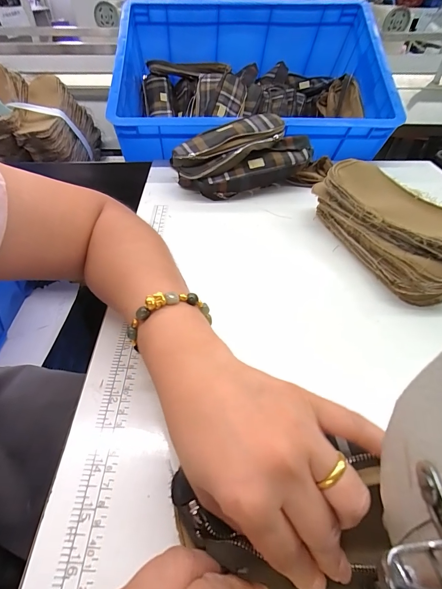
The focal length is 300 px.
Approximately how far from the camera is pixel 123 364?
0.905 ft

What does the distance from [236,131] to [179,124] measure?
0.362ft

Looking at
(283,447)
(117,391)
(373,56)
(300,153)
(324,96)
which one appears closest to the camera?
(283,447)

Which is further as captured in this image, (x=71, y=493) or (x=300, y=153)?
(x=300, y=153)

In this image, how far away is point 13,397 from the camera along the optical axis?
34.5 cm

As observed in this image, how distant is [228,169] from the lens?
45.5 cm

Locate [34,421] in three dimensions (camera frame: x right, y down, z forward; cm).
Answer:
(-20.2, 13.6, 32.2)

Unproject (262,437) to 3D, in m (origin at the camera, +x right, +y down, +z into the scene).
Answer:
(0.020, 0.071, 0.160)

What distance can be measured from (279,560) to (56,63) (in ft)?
3.66

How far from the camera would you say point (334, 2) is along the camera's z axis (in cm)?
60.8

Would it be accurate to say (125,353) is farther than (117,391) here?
Yes

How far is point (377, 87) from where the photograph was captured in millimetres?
580

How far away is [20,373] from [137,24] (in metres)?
0.75

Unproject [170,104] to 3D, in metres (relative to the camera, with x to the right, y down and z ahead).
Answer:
(-0.113, -0.420, 0.639)

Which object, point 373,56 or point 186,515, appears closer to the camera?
point 186,515

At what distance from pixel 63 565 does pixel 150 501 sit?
0.187ft

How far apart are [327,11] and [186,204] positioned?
1.804ft

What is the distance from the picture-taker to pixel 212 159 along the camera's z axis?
0.45 m

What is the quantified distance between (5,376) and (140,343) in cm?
26.4

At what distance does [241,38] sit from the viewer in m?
0.69

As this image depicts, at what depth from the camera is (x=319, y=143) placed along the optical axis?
0.56m

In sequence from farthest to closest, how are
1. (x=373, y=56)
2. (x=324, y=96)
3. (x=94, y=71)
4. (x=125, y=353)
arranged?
(x=94, y=71) → (x=324, y=96) → (x=373, y=56) → (x=125, y=353)

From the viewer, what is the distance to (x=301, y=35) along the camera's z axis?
66.6cm
